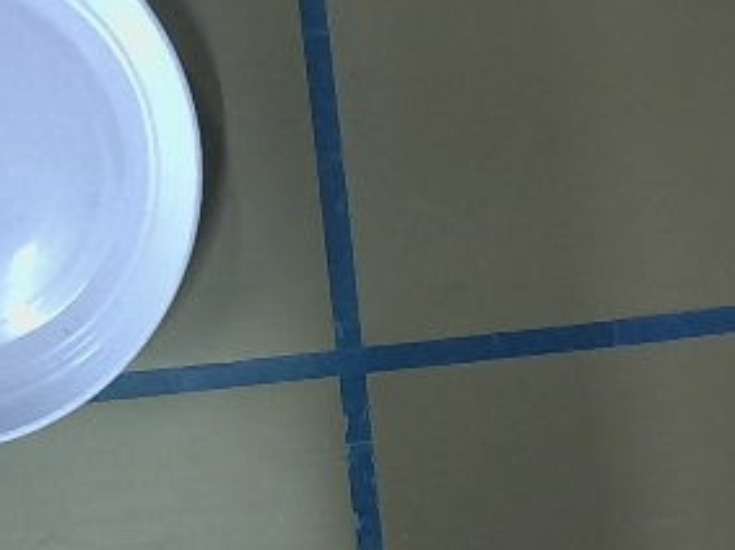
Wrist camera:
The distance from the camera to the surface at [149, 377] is 44 cm.
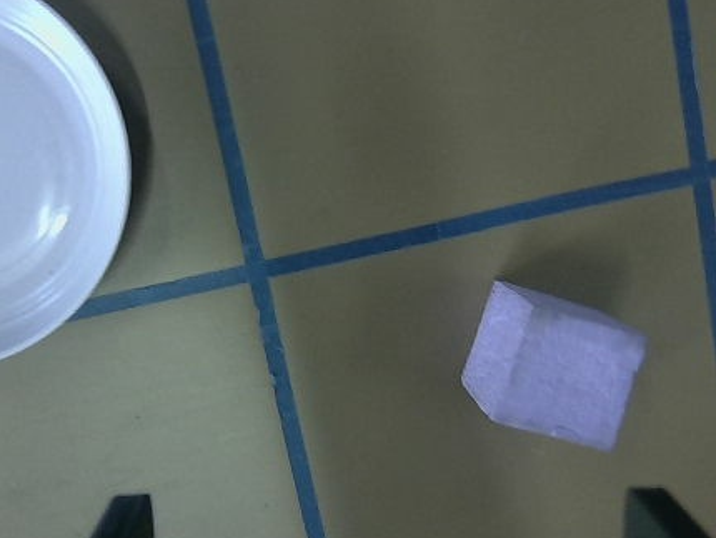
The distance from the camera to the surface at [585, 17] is 39 cm.
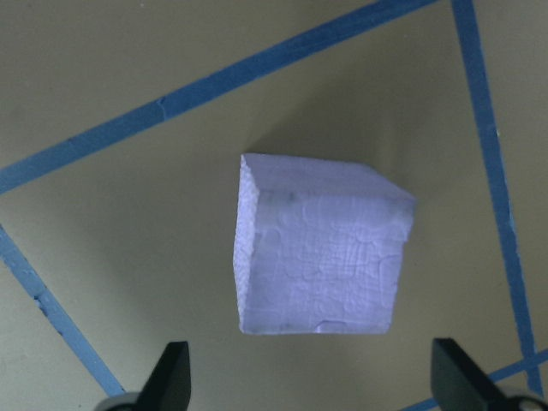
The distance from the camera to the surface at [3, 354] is 21 cm.
